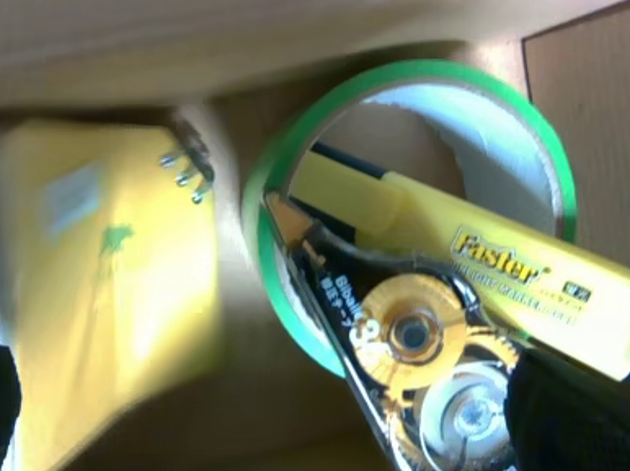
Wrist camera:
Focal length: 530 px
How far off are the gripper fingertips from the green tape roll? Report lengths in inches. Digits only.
3.2

